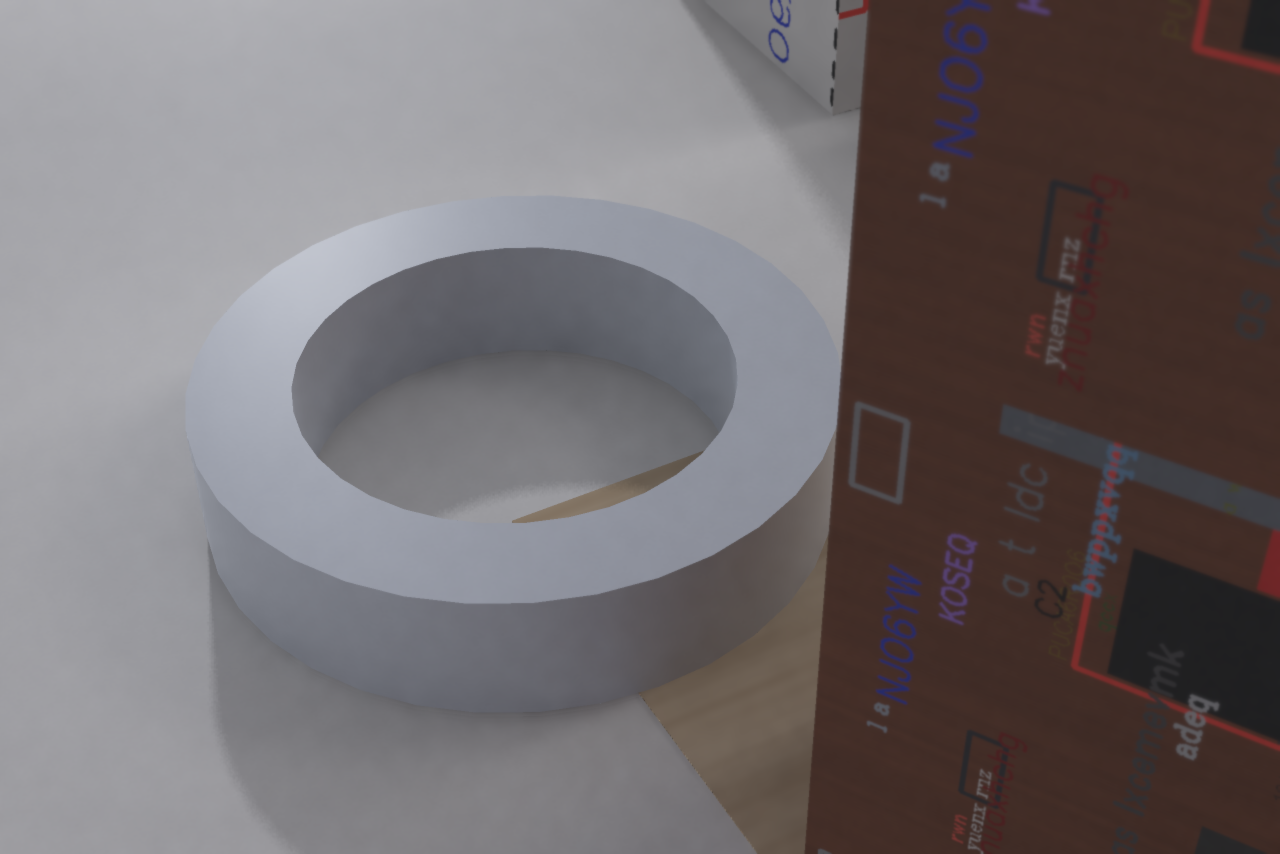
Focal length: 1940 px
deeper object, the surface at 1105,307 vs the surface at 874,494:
The surface at 874,494.
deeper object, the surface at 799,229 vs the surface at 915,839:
The surface at 799,229.
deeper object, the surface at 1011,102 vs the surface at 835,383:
The surface at 835,383.
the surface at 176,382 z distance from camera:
369 millimeters.
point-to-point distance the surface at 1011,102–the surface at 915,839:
108 millimeters.
